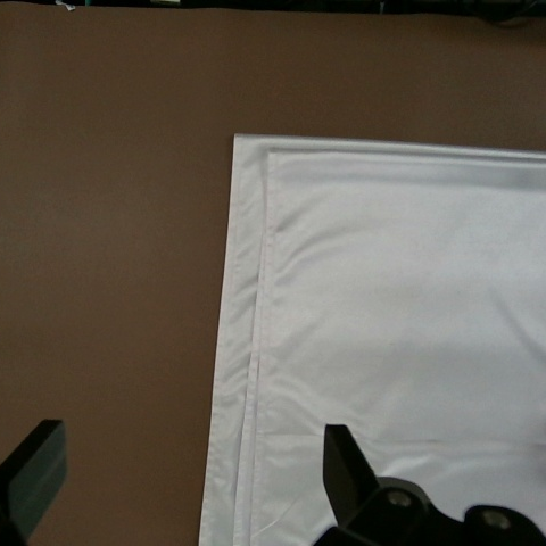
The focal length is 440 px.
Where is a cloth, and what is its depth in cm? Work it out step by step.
Position in the image: (263, 491)
Edge pixels: (391, 473), (409, 146)
Size in pixels = sqrt((409 - 391)^2 + (473 - 146)^2) = 327 px
Actual size: about 40.3 cm
Depth = focal length * actual size / size in pixels = 440 * 40.3 / 327 = 54.2 cm
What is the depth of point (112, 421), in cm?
56.7
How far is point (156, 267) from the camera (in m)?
0.555
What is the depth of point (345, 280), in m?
0.540
